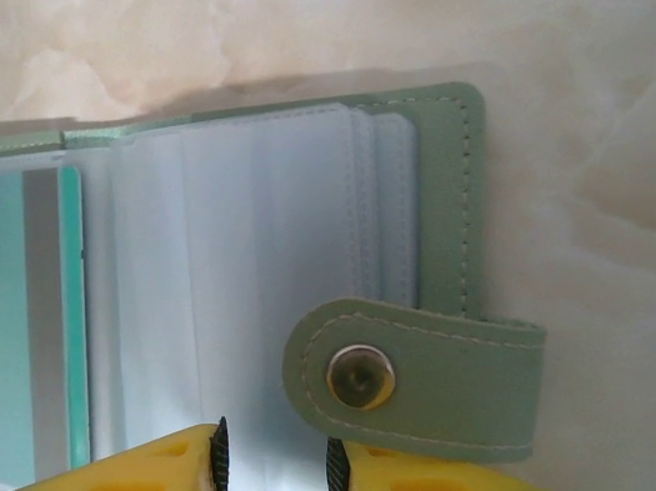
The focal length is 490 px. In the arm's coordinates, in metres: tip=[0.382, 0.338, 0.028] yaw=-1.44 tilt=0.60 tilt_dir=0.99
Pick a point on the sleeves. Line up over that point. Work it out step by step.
Sleeves: at (213, 284)
Spot straight below the gripper: (297, 432)
Offset right in the picture ≈ -0.017 m
Offset up in the picture ≈ 0.030 m
Picture right, in the arm's axes = (cos(yaw), sin(yaw)) = (cos(-1.44), sin(-1.44)) = (0.130, -0.991)
Picture up, in the arm's axes = (-sin(yaw), cos(yaw)) = (0.991, 0.130)
Move = offset right × picture right + offset up × picture up = -0.017 × (0.130, -0.991) + 0.030 × (0.991, 0.130) = (0.028, 0.021) m
New position = tip + move = (0.382, 0.338) + (0.028, 0.021) = (0.410, 0.359) m
Distance to move = √(0.028² + 0.021²) = 0.035 m
Lined up already (within 0.02 m)? 0.035 ≥ 0.02, so no
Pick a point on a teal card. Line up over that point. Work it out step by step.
Teal card: at (0, 321)
Spot straight below the gripper: (297, 432)
Offset right in the picture ≈ -0.085 m
Offset up in the picture ≈ 0.017 m
Picture right, in the arm's axes = (cos(yaw), sin(yaw)) = (cos(-1.44), sin(-1.44)) = (0.130, -0.991)
Picture up, in the arm's axes = (-sin(yaw), cos(yaw)) = (0.991, 0.130)
Move = offset right × picture right + offset up × picture up = -0.085 × (0.130, -0.991) + 0.017 × (0.991, 0.130) = (0.006, 0.086) m
New position = tip + move = (0.382, 0.338) + (0.006, 0.086) = (0.388, 0.424) m
Distance to move = √(0.006² + 0.086²) = 0.086 m
Lined up already (within 0.02 m)? 0.086 ≥ 0.02, so no
